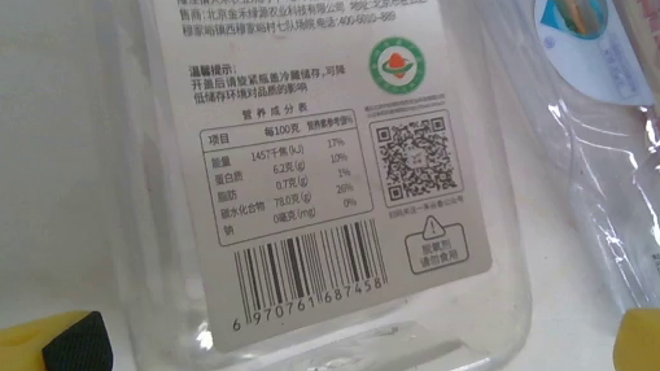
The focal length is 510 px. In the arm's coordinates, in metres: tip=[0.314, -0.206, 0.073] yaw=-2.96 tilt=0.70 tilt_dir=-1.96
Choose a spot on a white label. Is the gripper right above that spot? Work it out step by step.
White label: at (586, 42)
Where the gripper would land: (279, 293)
Offset right in the image ≈ 0.113 m
Offset up in the image ≈ 0.083 m
Image right, in the arm's axes = (cos(yaw), sin(yaw)) = (cos(-2.96), sin(-2.96)) = (-0.984, -0.181)
Image up, in the arm's axes = (-sin(yaw), cos(yaw)) = (0.181, -0.984)
Move = offset right × image right + offset up × image up = 0.113 × (-0.984, -0.181) + 0.083 × (0.181, -0.984) = (-0.096, -0.102) m
New position = tip + move = (0.314, -0.206) + (-0.096, -0.102) = (0.218, -0.308) m
Distance to move = √((-0.096)² + (-0.102)²) = 0.140 m
Lined up (within 0.02 m)? 0.140 ≥ 0.02, so no
